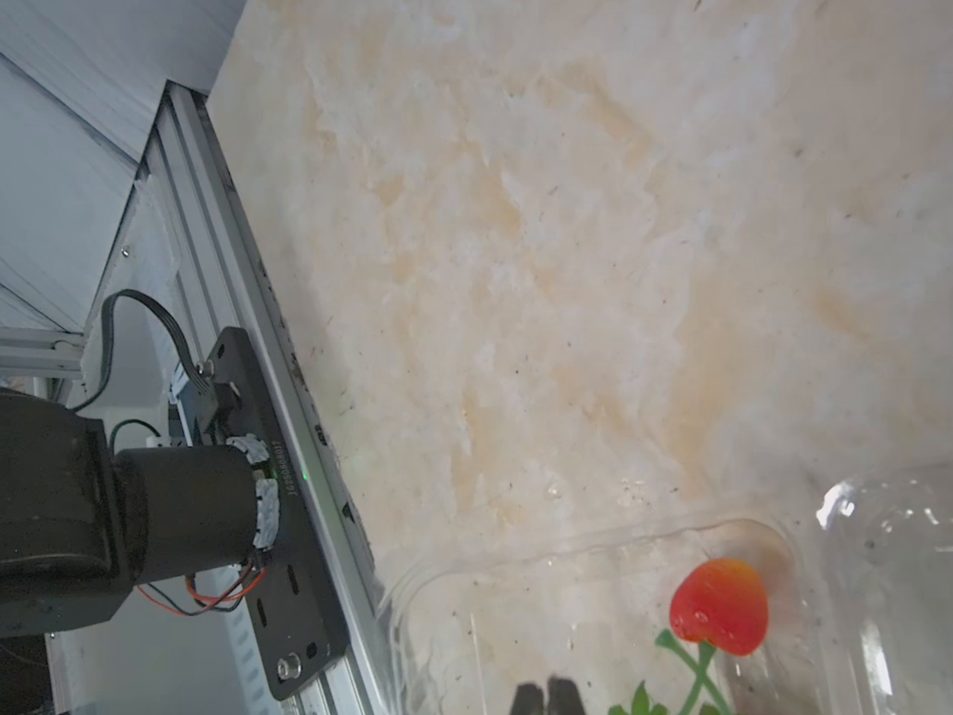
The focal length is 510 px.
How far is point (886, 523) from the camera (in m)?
0.13
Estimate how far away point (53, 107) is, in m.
0.35
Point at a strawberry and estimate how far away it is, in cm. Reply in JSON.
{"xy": [719, 605], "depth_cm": 13.1}
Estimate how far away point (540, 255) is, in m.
0.19
